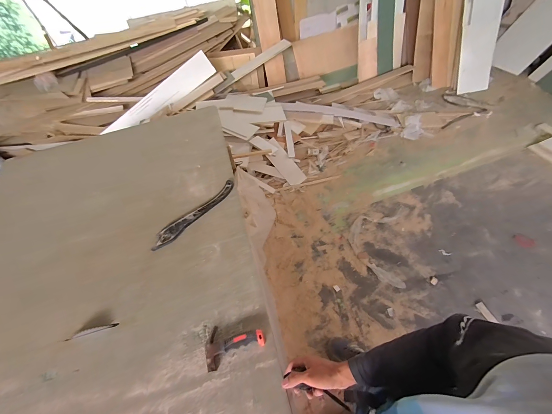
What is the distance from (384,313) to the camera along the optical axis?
4.298 ft

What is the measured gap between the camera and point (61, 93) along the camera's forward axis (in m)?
2.032

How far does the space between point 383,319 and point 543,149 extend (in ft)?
6.024

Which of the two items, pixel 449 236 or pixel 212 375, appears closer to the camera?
pixel 212 375

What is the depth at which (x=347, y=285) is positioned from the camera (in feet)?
4.691

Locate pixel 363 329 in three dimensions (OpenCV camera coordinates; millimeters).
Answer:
(477, 662, 1278)

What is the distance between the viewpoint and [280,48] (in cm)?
228.6

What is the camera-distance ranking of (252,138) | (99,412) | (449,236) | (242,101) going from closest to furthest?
(99,412), (449,236), (252,138), (242,101)

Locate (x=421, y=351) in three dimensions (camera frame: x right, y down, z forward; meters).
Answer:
(0.250, 0.247, 0.404)

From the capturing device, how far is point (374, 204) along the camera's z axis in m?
1.769

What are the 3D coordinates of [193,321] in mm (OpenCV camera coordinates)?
(-246, 342, 704)

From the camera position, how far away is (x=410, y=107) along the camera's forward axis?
239.8 centimetres

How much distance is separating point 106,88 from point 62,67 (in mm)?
314

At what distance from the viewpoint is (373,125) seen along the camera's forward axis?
7.324ft

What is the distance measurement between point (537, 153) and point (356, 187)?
136.3cm

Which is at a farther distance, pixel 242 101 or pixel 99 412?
pixel 242 101

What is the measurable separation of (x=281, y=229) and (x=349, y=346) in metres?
0.808

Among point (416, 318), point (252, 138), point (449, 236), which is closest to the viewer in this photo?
point (416, 318)

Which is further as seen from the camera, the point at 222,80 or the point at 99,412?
the point at 222,80

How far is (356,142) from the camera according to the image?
2152 millimetres

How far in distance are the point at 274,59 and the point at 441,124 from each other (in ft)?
5.485

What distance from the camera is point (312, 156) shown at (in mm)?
2070

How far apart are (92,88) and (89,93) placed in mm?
64
